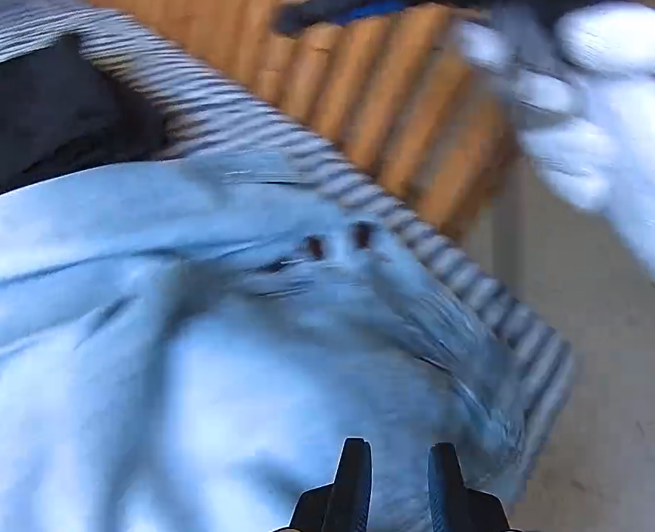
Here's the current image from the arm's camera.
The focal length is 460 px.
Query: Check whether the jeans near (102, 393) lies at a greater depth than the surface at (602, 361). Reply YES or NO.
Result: NO
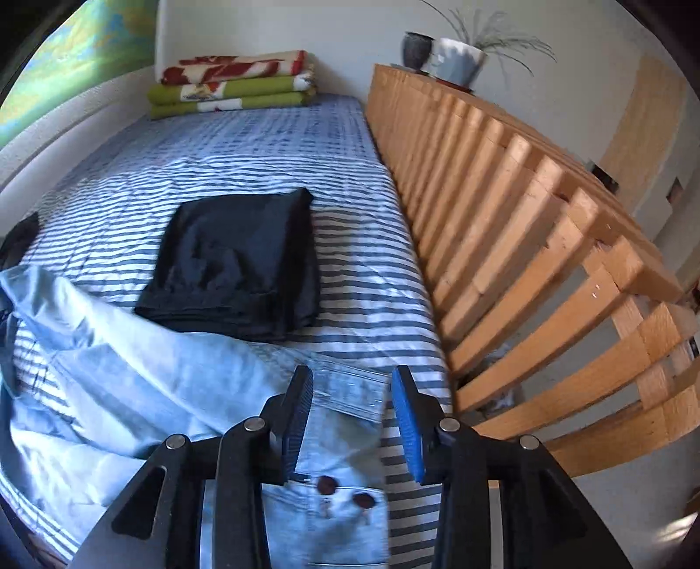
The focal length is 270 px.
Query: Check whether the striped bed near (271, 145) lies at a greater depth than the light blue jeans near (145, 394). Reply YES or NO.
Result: YES
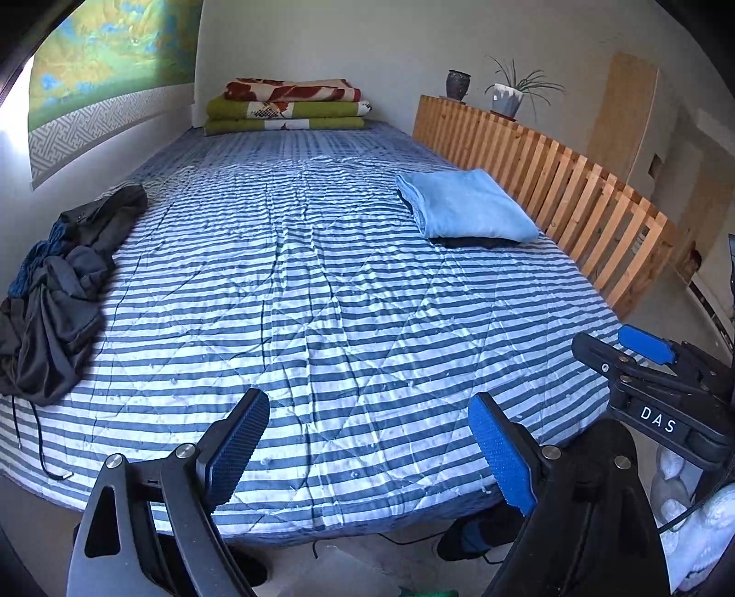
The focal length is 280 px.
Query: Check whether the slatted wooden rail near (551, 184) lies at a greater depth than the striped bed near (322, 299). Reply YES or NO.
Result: YES
